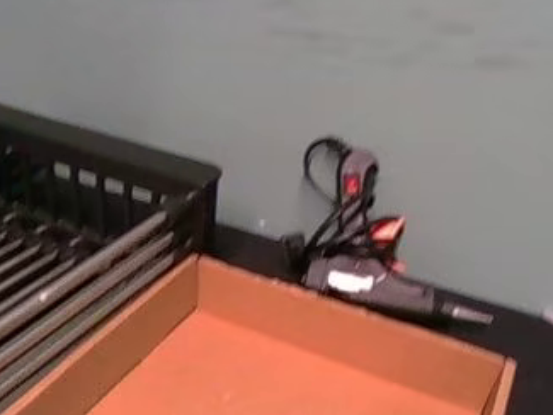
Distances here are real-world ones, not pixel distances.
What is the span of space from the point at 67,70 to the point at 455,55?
31.8cm

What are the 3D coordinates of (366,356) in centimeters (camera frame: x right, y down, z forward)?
(5.3, 8.8, 38.9)

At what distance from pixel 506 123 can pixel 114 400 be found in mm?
287

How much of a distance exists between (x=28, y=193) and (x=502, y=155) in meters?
0.330

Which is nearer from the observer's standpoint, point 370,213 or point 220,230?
point 370,213

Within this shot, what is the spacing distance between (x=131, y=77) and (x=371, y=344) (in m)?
0.293

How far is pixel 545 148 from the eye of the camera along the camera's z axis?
0.421 metres

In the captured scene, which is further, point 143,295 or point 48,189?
point 48,189

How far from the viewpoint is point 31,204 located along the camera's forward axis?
1.629 feet

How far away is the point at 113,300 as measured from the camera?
14.12 inches

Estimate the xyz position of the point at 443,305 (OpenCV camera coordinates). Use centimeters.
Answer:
(10.8, 6.4, 43.4)

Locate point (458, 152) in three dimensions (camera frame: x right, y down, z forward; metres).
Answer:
(0.118, -0.035, 0.445)

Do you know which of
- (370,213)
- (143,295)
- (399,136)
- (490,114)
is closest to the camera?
(143,295)

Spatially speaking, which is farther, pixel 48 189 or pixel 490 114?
pixel 48 189

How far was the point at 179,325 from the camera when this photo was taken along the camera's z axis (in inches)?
16.44

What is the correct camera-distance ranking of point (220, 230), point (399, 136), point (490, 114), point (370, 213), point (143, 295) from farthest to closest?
point (220, 230) → point (370, 213) → point (399, 136) → point (490, 114) → point (143, 295)

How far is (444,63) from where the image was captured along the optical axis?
42.9cm

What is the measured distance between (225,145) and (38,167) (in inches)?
5.69

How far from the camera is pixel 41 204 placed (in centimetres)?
50.8

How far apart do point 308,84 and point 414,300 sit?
0.165 metres

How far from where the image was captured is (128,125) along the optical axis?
559 millimetres

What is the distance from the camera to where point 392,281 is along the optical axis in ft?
1.437

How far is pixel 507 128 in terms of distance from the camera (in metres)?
0.426
